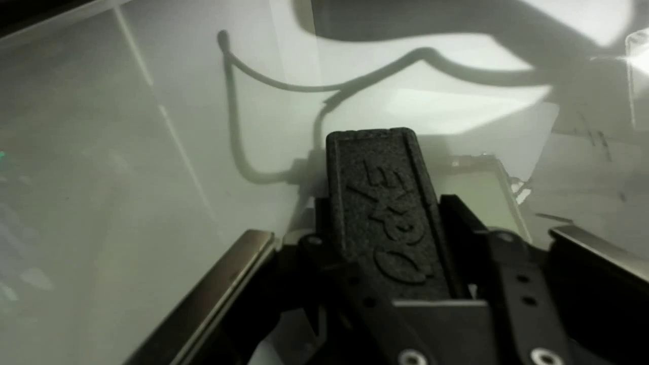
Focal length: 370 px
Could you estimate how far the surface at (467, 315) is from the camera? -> Around 0.093 meters
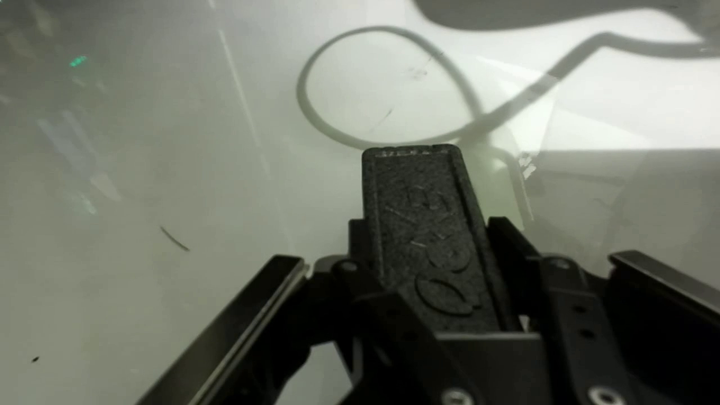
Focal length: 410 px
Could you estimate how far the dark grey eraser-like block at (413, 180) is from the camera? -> Around 0.169 meters
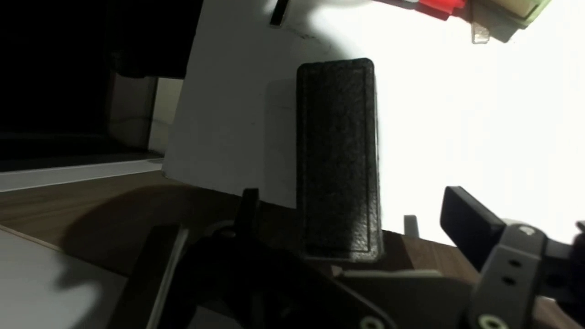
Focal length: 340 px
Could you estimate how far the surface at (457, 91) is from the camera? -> Around 0.223 meters
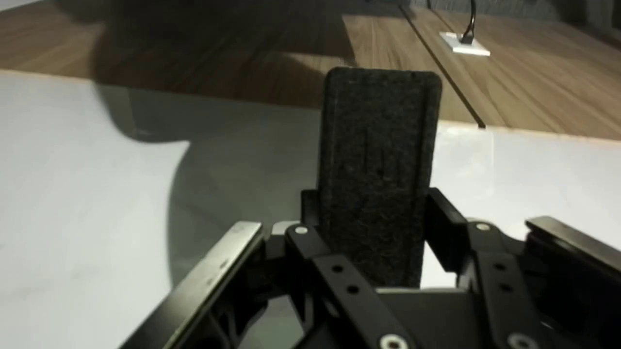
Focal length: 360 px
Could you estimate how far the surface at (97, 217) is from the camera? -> Around 0.308 meters
